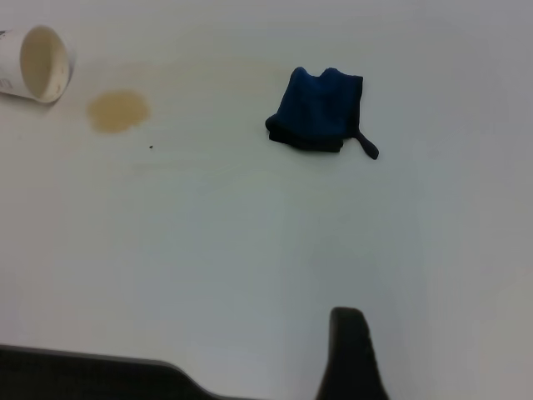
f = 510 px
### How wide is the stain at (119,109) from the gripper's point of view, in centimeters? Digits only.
7.4

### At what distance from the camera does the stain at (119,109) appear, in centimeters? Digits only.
62.7

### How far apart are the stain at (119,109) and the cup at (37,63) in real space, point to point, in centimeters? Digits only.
11.0

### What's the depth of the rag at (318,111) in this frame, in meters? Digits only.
0.608

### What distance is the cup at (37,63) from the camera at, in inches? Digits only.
24.3

